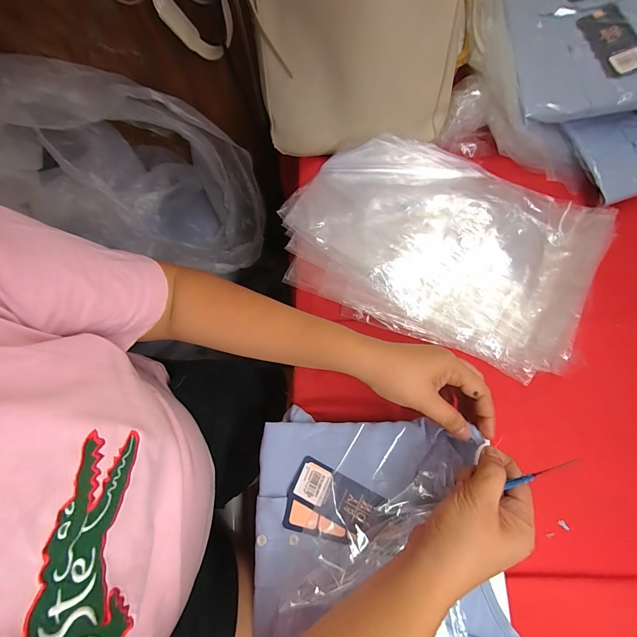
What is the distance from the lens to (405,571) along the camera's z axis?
262 mm

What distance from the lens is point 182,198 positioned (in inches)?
27.69

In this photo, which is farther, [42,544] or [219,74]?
[219,74]

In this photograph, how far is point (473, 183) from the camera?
478 millimetres

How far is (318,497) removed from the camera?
0.341 meters

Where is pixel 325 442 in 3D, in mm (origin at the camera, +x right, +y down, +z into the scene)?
(8, 141, 360)

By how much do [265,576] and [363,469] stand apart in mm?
144

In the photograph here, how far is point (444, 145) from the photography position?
481 mm

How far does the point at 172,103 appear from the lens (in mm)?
571

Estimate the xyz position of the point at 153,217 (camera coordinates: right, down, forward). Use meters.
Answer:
(-0.331, -0.202, 0.638)

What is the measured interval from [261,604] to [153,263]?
36.0 cm

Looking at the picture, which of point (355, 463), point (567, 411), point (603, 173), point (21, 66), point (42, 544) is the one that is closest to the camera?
point (42, 544)

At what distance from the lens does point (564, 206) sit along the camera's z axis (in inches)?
18.05

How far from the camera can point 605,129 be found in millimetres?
472

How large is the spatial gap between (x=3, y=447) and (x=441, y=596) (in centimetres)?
30.7

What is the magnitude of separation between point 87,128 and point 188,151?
0.246 metres

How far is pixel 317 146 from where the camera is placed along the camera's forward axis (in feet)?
1.605

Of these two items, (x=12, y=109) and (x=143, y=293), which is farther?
(x=12, y=109)

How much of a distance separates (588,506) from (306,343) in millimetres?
383

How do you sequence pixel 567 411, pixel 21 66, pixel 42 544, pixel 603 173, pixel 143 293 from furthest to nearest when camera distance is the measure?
1. pixel 21 66
2. pixel 603 173
3. pixel 567 411
4. pixel 143 293
5. pixel 42 544

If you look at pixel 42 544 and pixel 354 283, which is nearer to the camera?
pixel 42 544

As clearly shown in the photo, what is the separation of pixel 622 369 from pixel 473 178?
0.330 metres

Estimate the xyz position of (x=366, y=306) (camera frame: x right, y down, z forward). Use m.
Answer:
(0.065, -0.017, 0.432)
